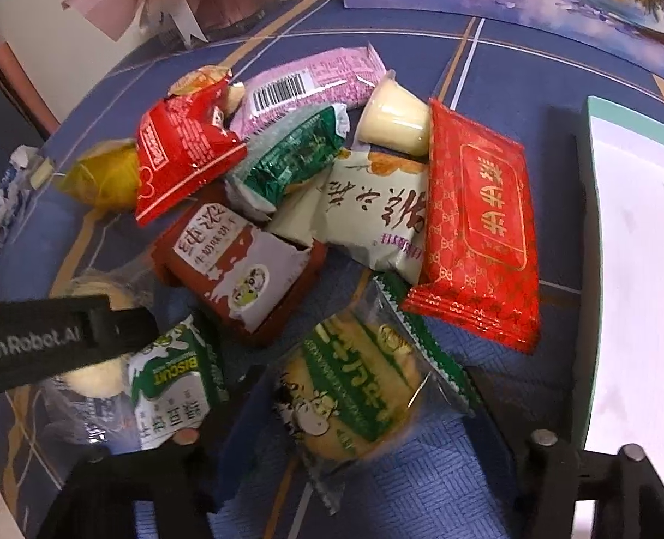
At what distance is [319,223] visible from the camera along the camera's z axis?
0.488 ft

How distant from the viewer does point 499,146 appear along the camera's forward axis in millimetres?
147

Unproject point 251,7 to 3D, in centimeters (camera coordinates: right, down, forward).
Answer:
(-11.5, -34.6, 33.5)

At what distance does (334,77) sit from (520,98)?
12.5cm

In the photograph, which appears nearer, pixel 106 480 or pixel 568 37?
pixel 106 480

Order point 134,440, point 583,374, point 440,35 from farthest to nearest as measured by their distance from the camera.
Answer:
1. point 440,35
2. point 134,440
3. point 583,374

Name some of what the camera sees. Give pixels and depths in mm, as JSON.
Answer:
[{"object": "green biscuit pack", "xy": [348, 394], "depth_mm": 110}]

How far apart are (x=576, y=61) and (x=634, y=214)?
0.18 metres

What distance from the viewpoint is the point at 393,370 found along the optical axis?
0.11 metres

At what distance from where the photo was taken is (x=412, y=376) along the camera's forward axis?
106mm

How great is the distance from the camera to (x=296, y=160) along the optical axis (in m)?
0.15

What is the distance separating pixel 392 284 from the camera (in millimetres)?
129

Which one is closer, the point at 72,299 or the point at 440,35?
the point at 72,299

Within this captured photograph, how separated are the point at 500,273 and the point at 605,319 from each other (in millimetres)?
57

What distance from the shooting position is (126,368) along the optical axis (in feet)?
0.41

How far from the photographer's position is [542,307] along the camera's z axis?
120mm

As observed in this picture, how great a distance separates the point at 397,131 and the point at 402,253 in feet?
0.23

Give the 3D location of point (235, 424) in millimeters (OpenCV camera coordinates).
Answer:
(-26, 41, 80)
